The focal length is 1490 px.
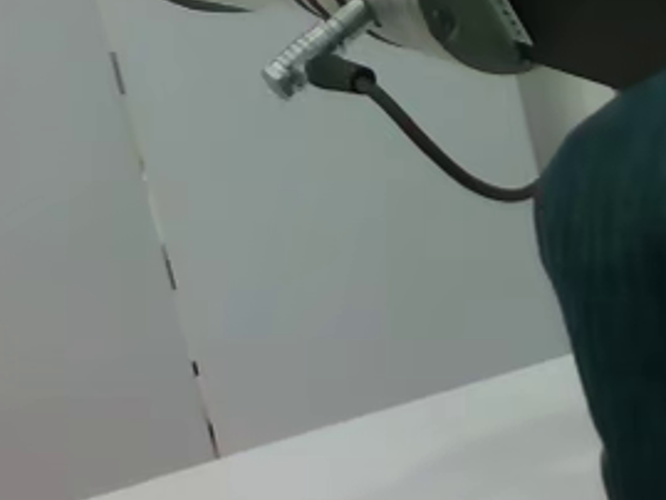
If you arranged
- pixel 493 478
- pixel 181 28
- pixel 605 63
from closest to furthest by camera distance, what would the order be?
pixel 605 63 → pixel 493 478 → pixel 181 28

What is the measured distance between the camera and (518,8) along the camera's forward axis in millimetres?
351

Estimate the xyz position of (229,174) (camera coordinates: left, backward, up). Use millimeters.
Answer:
(98, -1415, 71)

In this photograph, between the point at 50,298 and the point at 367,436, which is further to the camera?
the point at 50,298

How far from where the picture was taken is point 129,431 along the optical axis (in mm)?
1448

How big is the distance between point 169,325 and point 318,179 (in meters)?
0.199

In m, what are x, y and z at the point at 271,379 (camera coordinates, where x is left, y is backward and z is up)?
(0.059, -1.451, -0.124)

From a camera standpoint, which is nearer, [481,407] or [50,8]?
[481,407]

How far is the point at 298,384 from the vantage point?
4.763 ft

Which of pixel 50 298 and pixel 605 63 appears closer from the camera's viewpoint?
pixel 605 63

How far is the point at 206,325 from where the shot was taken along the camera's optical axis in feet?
4.730

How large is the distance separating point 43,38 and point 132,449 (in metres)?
0.397

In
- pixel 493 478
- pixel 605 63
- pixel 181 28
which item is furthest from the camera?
pixel 181 28

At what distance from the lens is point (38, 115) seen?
1400 millimetres

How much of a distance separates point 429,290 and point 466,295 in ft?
0.117

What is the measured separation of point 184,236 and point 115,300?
0.288 ft

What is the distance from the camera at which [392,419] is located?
2.387 ft

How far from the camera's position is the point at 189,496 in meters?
0.680

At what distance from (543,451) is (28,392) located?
2.849 ft

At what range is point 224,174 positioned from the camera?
1.415 m

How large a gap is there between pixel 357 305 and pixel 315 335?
50 millimetres

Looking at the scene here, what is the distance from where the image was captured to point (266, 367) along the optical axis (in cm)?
144.8

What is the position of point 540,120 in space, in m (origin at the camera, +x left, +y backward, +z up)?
(-0.189, -1.353, 0.118)
